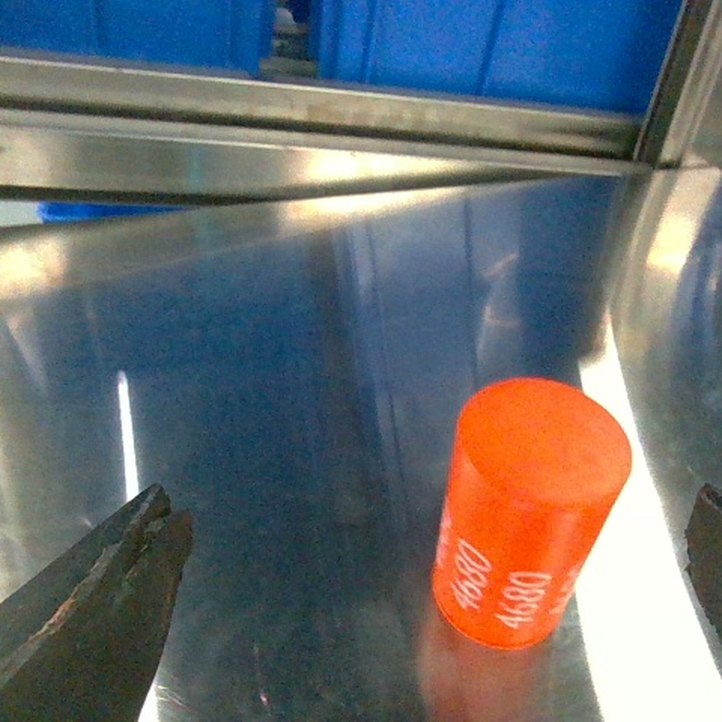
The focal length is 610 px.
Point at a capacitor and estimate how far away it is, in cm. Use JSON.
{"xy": [534, 513], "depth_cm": 15.5}
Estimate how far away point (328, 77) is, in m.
0.494
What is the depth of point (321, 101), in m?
0.464
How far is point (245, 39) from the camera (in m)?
0.505
